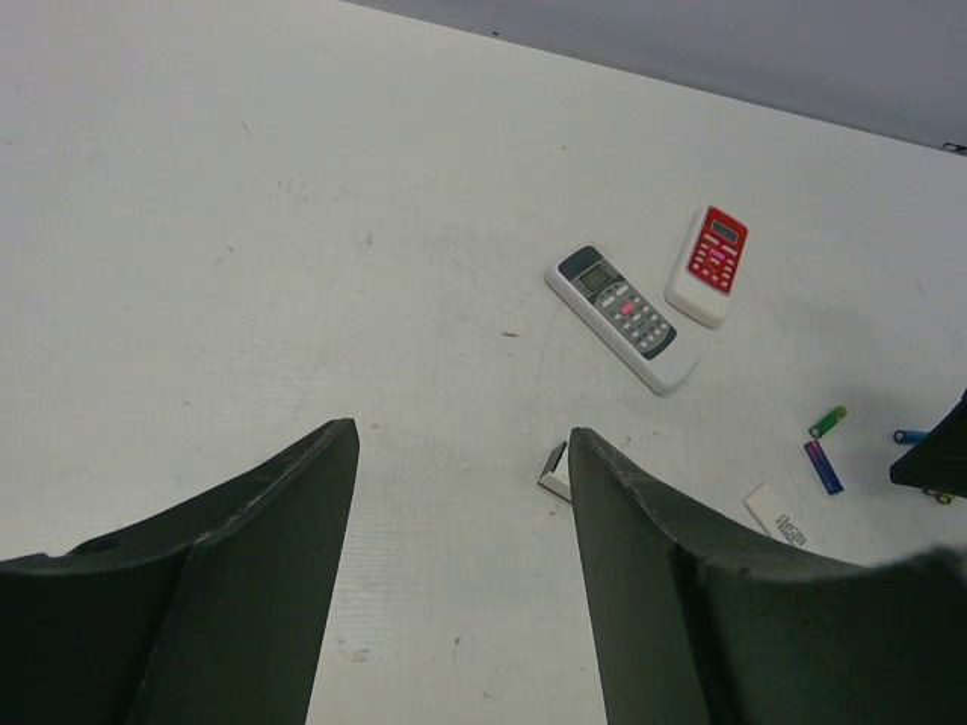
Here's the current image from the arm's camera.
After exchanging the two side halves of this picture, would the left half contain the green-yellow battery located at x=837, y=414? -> yes
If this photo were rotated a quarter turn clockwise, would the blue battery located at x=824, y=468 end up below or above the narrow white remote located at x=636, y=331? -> below
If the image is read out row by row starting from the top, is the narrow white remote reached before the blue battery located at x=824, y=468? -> yes
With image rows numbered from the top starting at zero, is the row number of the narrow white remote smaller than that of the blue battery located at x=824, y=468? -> yes
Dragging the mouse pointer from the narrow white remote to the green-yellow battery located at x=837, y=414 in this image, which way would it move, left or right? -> right
